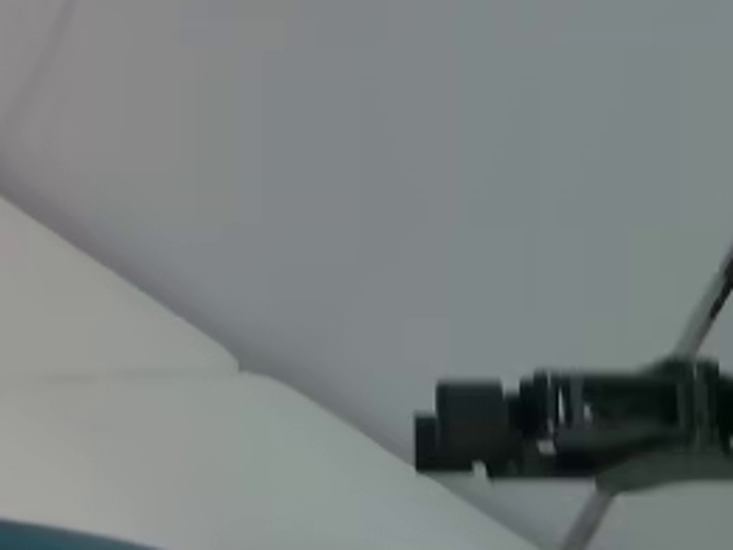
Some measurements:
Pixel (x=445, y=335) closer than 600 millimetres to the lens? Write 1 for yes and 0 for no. 0
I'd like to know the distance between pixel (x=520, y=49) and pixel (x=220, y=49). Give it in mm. 166 millimetres
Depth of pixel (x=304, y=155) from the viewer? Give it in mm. 897 millimetres
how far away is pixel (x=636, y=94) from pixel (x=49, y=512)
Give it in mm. 373 millimetres
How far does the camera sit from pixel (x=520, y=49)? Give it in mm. 848 millimetres
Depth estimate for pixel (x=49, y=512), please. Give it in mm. 593 millimetres
